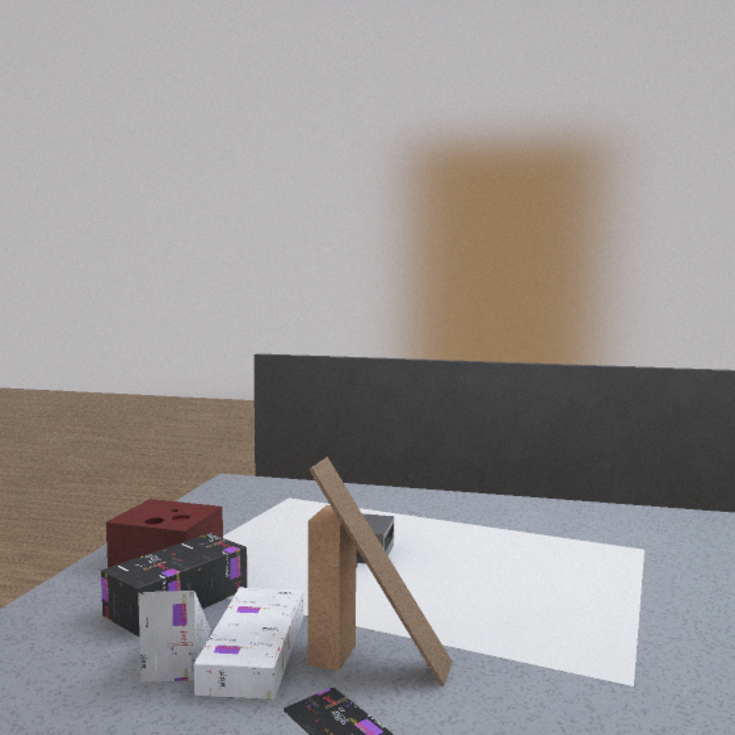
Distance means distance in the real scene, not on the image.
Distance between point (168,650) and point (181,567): 13.2 cm
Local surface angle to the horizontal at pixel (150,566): 0°
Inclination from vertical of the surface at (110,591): 0°
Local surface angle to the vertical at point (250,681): 0°
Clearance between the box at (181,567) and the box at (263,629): 3.8 cm
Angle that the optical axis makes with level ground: 7°
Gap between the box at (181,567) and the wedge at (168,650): 0.6 cm
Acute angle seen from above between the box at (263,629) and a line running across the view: 86°
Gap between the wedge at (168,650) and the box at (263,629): 0.6 cm
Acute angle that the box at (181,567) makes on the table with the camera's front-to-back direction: 39°
